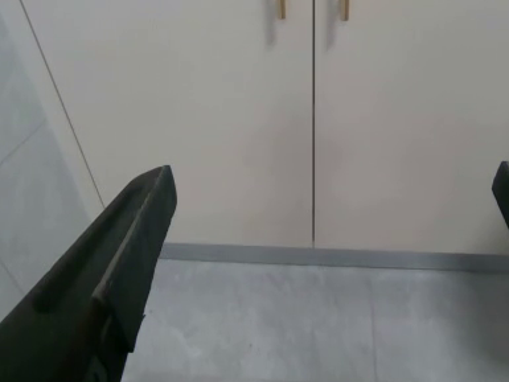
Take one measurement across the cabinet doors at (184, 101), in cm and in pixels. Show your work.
True size ~ 39.0 cm
Endpoints: (64, 101), (311, 101)
Apparent size = 311 - 64 = 247 px
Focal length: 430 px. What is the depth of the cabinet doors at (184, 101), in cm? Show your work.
Depth = focal length * true size / apparent size = 430 * 39.0 / 247 = 67.9 cm
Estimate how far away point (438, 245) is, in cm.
86.5
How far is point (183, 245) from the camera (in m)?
0.953
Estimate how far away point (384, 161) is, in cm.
73.9
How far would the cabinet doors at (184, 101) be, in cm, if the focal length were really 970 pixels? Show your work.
Depth = focal length * true size / apparent size = 970 * 39.0 / 247 = 153.2 cm
